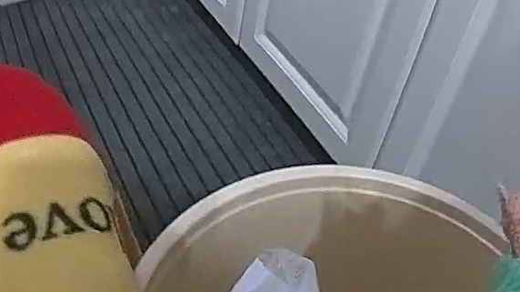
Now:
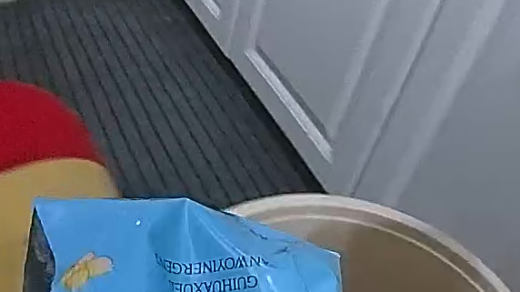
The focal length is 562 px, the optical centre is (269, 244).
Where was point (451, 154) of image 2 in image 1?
[469, 124]
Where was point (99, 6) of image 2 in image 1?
[105, 1]
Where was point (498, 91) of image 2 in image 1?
[514, 55]
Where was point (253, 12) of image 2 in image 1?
out of view
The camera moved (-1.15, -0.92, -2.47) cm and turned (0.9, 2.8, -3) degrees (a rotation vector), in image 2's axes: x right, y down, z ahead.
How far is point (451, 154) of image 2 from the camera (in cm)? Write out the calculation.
Match in image 1: (469, 124)
Lens distortion: too large to triangulate
Estimated depth ~ 67.2 cm
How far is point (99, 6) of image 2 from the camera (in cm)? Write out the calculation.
Match in image 1: (105, 1)
Lens distortion: too large to triangulate
Estimated depth ~ 126.0 cm
